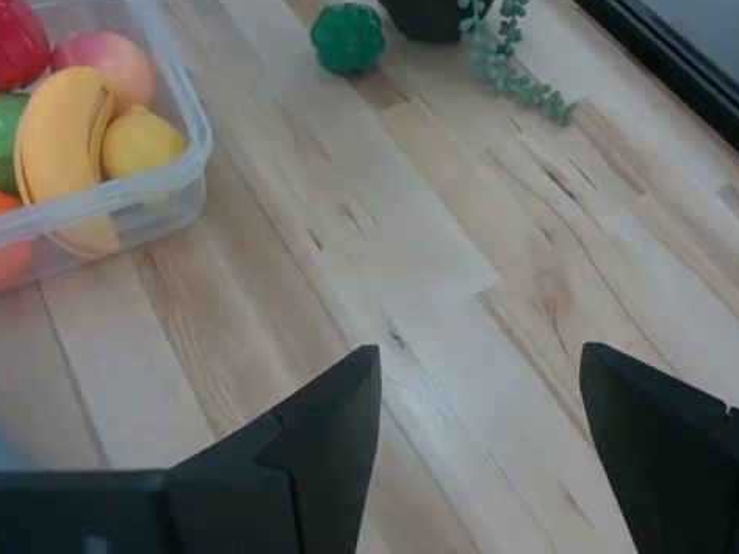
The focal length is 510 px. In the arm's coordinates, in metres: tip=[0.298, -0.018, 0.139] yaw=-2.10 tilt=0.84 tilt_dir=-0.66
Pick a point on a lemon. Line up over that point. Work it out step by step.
Lemon: at (144, 144)
Going straight down, the gripper lands at: (410, 458)
Offset right in the picture ~ -0.147 m
Offset up in the picture ~ 0.150 m
Picture right, in the arm's axes = (cos(yaw), sin(yaw)) = (cos(-2.10), sin(-2.10)) = (-0.505, -0.863)
Picture up, in the arm's axes = (-sin(yaw), cos(yaw)) = (0.863, -0.505)
Move = offset right * picture right + offset up * picture up = -0.147 * (-0.505, -0.863) + 0.150 * (0.863, -0.505) = (0.204, 0.051) m
New position = tip + move = (0.298, -0.018) + (0.204, 0.051) = (0.502, 0.033) m
Distance to move = sqrt(0.204**2 + 0.051**2) = 0.210 m
Lined up already (within 0.02 m)? 0.210 >= 0.02, so no
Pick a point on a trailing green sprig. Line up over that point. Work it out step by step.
Trailing green sprig: at (492, 47)
Going straight down, the gripper lands at: (410, 458)
Offset right in the picture ~ 0.054 m
Offset up in the picture ~ 0.286 m
Picture right, in the arm's axes = (cos(yaw), sin(yaw)) = (cos(-2.10), sin(-2.10)) = (-0.505, -0.863)
Picture up, in the arm's axes = (-sin(yaw), cos(yaw)) = (0.863, -0.505)
Move = offset right * picture right + offset up * picture up = 0.054 * (-0.505, -0.863) + 0.286 * (0.863, -0.505) = (0.220, -0.191) m
New position = tip + move = (0.298, -0.018) + (0.220, -0.191) = (0.518, -0.209) m
Distance to move = sqrt(0.220**2 + (-0.191)**2) = 0.291 m
Lined up already (within 0.02 m)? 0.291 >= 0.02, so no
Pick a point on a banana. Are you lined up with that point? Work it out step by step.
Banana: at (68, 110)
Going straight down, the gripper lands at: (410, 458)
Offset right in the picture ~ -0.176 m
Offset up in the picture ~ 0.151 m
Picture right, in the arm's axes = (cos(yaw), sin(yaw)) = (cos(-2.10), sin(-2.10)) = (-0.505, -0.863)
Picture up, in the arm's axes = (-sin(yaw), cos(yaw)) = (0.863, -0.505)
Move = offset right * picture right + offset up * picture up = -0.176 * (-0.505, -0.863) + 0.151 * (0.863, -0.505) = (0.219, 0.076) m
New position = tip + move = (0.298, -0.018) + (0.219, 0.076) = (0.517, 0.058) m
Distance to move = sqrt(0.219**2 + 0.076**2) = 0.232 m
Lined up (within 0.02 m)? 0.232 >= 0.02, so no
